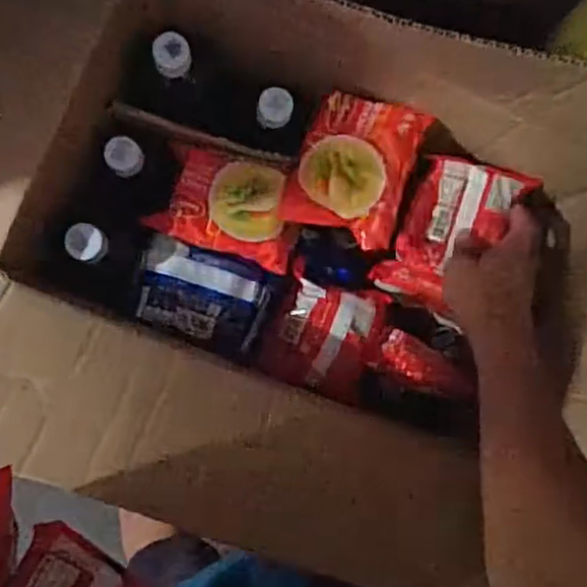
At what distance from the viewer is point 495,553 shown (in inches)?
16.74

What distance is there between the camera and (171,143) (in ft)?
2.133

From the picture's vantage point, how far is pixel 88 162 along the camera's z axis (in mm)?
617

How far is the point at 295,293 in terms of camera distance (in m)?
0.650

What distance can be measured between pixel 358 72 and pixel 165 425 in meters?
0.342

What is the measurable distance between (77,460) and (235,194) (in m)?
0.271

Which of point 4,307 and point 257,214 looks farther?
point 257,214

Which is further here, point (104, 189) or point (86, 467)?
point (104, 189)

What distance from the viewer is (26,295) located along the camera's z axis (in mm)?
508

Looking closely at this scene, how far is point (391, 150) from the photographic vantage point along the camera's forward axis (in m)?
0.611

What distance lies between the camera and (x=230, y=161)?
0.621 m

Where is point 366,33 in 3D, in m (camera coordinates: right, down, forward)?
(0.060, -0.213, 0.583)

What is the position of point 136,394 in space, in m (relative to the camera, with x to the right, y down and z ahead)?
(-0.107, 0.069, 0.483)

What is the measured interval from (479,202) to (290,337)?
0.208 meters

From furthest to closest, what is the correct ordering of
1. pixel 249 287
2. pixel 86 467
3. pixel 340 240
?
pixel 340 240
pixel 249 287
pixel 86 467

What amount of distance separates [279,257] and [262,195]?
0.187 ft

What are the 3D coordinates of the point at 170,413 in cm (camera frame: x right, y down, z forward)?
(-8.3, 8.1, 48.2)

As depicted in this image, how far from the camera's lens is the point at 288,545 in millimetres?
506

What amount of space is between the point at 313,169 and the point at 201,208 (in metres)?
0.103

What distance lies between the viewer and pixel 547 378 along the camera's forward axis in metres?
0.495

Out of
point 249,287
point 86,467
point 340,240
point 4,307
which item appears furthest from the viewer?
point 340,240

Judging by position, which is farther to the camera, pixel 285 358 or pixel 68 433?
pixel 285 358

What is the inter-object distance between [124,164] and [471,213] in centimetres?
30.5
